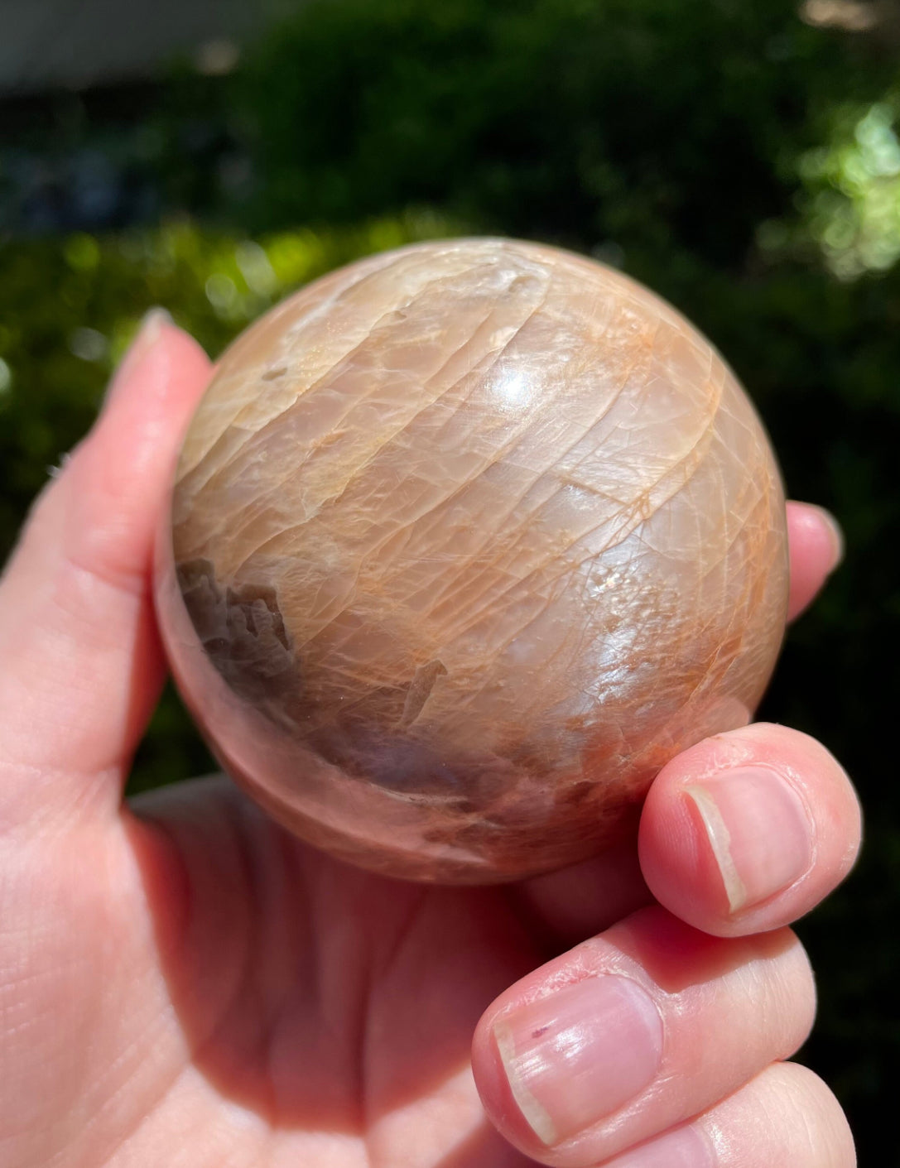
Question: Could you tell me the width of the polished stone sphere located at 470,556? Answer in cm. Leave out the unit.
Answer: 5.4

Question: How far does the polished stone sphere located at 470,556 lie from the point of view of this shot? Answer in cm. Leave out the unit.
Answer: 12.2

